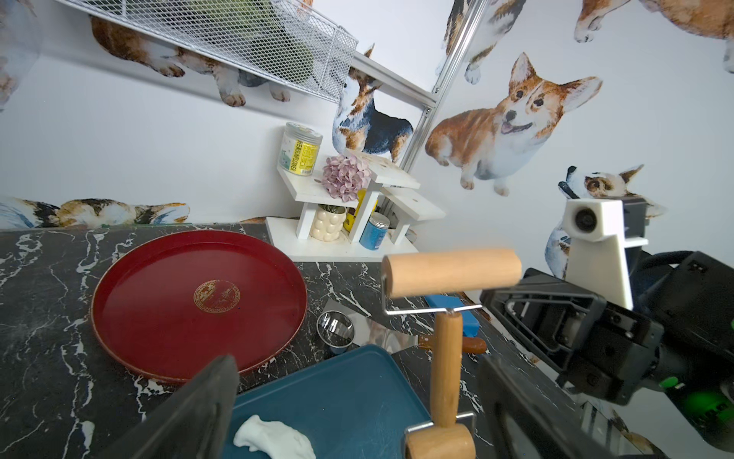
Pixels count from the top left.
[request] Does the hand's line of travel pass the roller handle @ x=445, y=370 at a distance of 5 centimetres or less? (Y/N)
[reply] N
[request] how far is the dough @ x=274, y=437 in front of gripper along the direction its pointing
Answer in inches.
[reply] It's 4 inches.
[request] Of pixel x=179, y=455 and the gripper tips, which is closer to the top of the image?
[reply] The gripper tips are nearer the top of the image than pixel x=179, y=455.
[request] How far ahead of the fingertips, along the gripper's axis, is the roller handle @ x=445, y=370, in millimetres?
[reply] 69 millimetres more.
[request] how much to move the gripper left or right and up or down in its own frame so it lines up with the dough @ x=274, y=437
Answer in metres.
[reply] The alignment correction needed for the dough @ x=274, y=437 in the gripper's own frame is 0.10 metres left and 0.25 metres down.
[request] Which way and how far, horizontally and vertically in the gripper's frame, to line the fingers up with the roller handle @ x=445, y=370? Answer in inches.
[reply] The gripper should go 3 inches right and 4 inches down.
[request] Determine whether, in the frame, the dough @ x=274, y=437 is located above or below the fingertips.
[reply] The dough @ x=274, y=437 appears below the fingertips in the frame.
